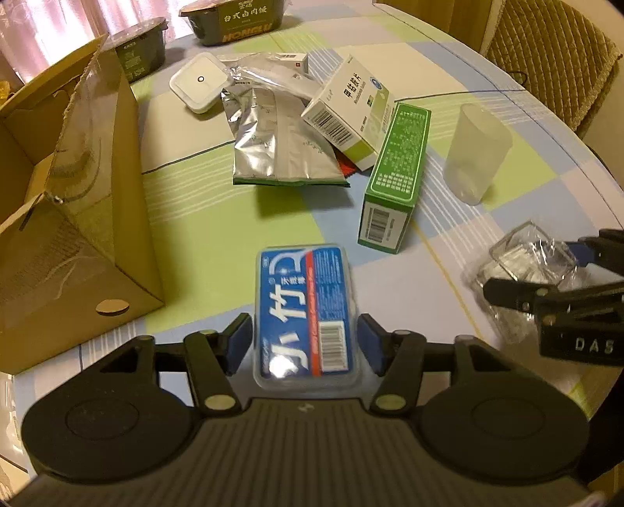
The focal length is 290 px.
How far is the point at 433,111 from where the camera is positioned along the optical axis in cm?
29.2

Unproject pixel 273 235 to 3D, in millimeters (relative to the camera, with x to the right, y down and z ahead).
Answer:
(-24, -8, 216)

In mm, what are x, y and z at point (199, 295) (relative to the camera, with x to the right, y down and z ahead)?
(-75, 35, 195)

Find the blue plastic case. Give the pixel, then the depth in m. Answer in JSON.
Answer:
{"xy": [304, 308], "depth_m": 0.147}

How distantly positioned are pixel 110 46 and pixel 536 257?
0.478 m

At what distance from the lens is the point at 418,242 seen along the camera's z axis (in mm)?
207

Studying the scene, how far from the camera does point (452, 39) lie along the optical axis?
429mm

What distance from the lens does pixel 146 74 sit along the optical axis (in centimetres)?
38.7

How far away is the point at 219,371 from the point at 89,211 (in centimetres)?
11.2

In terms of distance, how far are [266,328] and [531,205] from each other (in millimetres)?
267

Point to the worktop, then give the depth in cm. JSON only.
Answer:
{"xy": [488, 195], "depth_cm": 22.8}

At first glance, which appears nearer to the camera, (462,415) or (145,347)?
(462,415)

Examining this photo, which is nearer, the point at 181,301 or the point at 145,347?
the point at 145,347

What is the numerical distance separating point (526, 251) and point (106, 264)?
259 millimetres

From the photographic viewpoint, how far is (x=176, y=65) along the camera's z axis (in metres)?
0.393

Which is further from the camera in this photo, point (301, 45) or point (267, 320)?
point (301, 45)

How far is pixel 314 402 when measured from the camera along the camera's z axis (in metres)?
0.061

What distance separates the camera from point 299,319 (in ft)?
0.473

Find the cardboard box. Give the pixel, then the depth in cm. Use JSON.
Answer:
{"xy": [77, 218], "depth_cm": 10.4}

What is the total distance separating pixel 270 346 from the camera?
138mm
